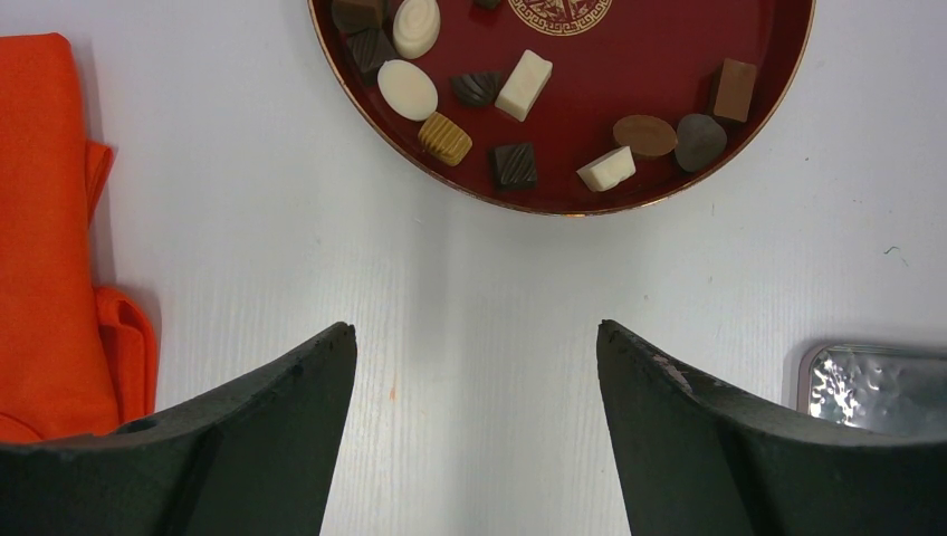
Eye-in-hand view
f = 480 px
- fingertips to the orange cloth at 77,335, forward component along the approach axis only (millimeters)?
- about 59mm
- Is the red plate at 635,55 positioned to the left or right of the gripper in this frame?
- right
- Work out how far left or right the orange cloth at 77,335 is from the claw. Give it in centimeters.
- 21.8cm to the left
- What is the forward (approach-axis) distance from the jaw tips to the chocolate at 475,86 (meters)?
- about 0.173m
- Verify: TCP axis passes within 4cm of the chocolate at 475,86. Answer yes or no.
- yes
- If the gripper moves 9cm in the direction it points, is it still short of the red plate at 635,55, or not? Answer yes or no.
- yes
